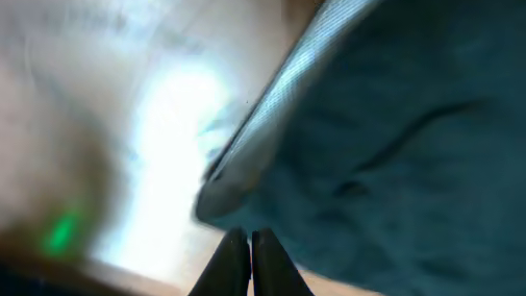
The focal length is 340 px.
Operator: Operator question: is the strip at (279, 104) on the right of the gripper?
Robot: Yes.
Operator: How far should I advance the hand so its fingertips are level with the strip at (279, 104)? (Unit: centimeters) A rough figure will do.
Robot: 6
